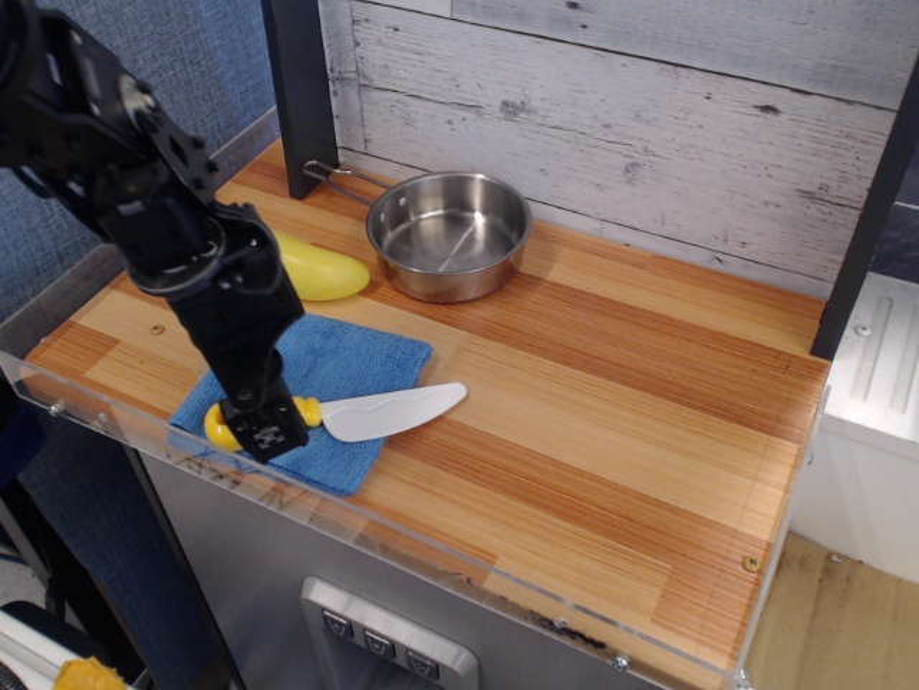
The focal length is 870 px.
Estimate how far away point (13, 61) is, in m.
0.215
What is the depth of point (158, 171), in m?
0.323
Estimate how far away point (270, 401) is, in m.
0.369
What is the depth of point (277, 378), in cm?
37.9
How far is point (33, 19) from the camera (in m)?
0.218
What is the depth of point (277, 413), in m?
0.376
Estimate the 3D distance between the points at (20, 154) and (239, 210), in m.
0.101
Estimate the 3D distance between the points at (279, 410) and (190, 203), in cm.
9.6
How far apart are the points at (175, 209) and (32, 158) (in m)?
0.058
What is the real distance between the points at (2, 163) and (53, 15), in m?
0.048
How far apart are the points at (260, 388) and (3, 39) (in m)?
0.187
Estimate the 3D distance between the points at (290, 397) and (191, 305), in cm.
6.0
